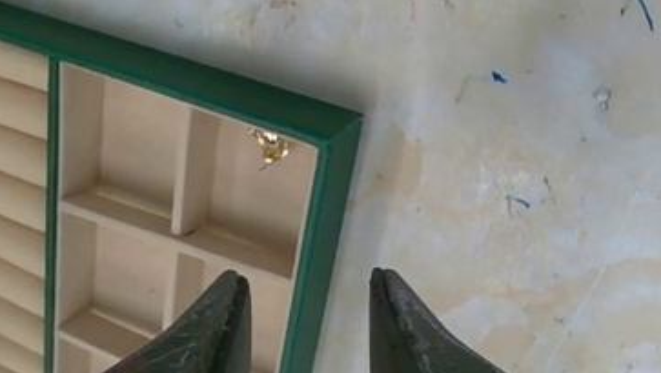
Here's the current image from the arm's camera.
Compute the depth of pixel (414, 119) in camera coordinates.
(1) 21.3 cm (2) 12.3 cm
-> (1)
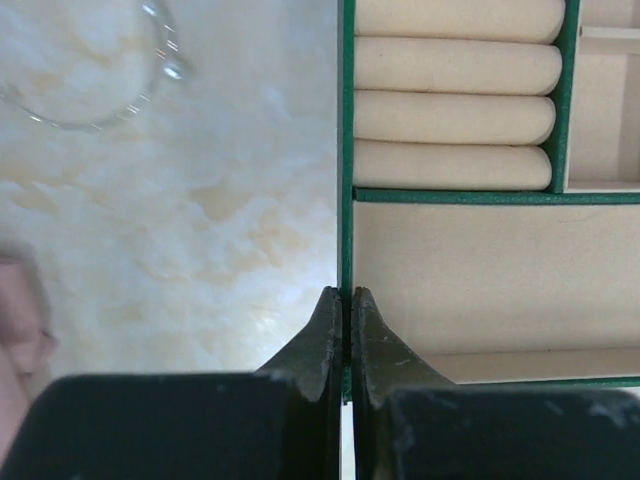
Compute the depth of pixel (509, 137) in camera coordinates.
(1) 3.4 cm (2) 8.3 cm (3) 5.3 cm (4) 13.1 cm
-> (4)
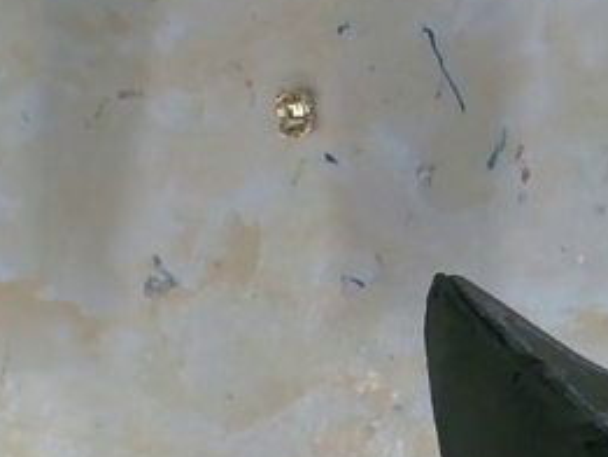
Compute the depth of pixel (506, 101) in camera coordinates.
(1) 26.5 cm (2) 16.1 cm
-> (1)
